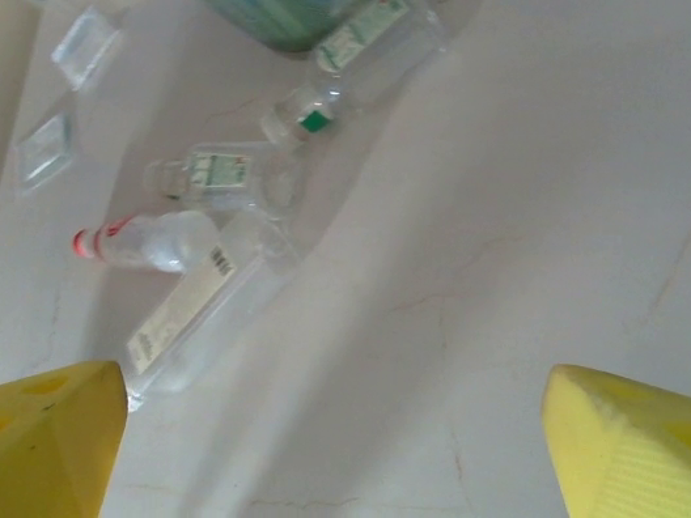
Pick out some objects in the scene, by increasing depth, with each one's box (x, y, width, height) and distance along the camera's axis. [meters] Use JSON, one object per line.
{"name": "clear plastic container", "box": [120, 212, 181, 199], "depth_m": 0.395}
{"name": "clear plastic container", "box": [144, 141, 158, 77], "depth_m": 0.407}
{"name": "clear plastic bottle", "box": [73, 211, 146, 61], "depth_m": 0.435}
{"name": "clear plastic container", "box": [16, 109, 57, 86], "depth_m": 0.680}
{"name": "clear plastic container", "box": [51, 4, 69, 88], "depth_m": 0.700}

